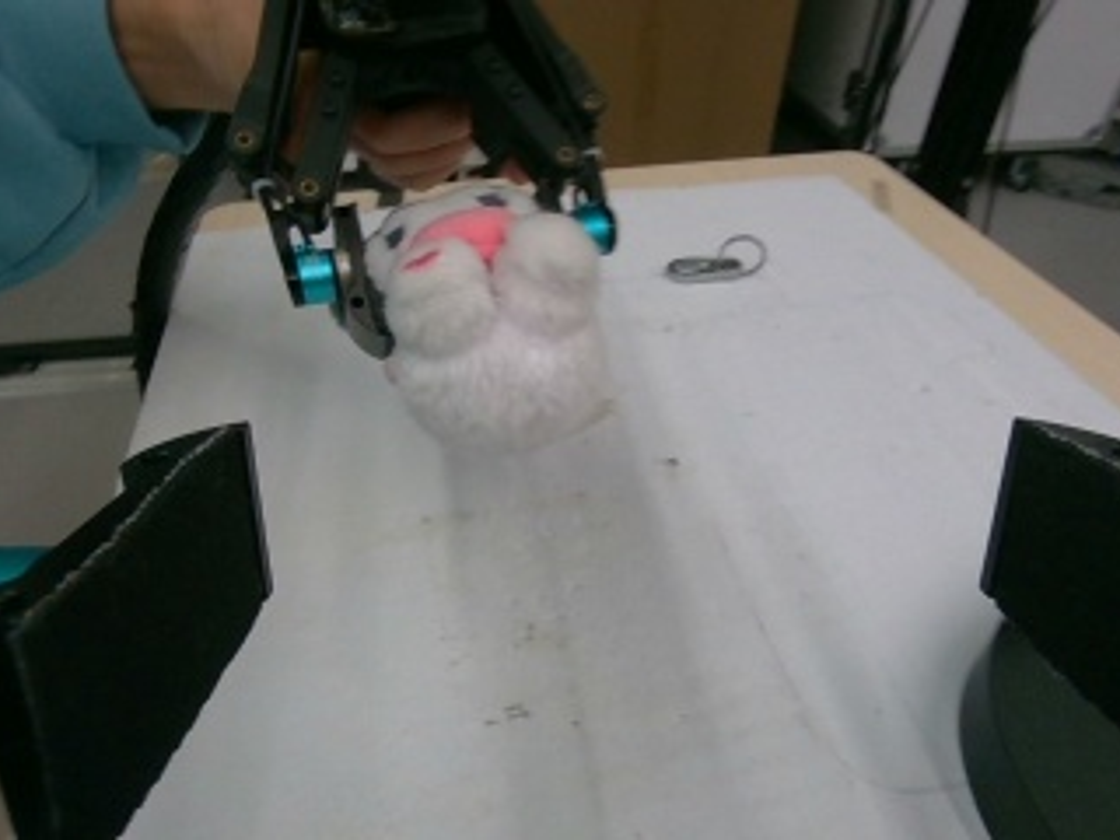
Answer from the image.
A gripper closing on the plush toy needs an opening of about 4.2 centimetres.
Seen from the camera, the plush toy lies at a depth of 16.1 centimetres.
